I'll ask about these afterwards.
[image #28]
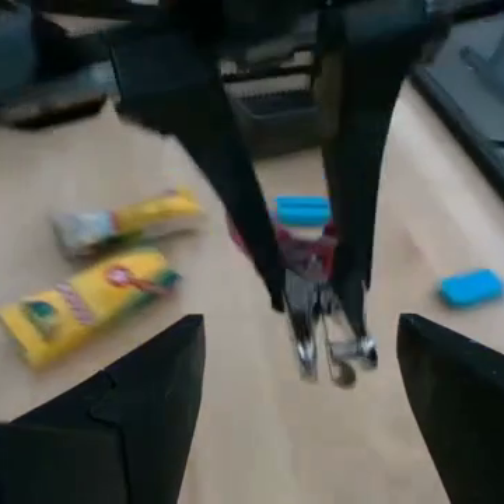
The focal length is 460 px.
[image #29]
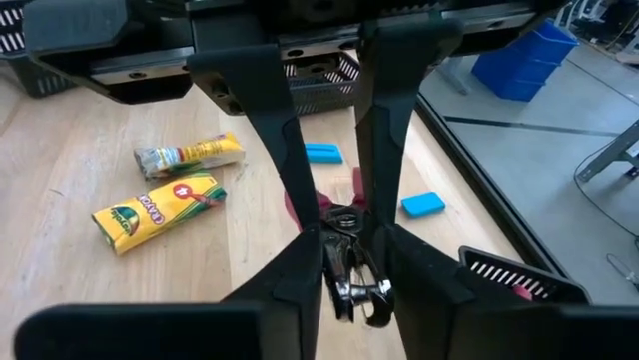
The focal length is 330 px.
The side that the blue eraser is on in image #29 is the right.
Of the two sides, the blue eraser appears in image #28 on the right.
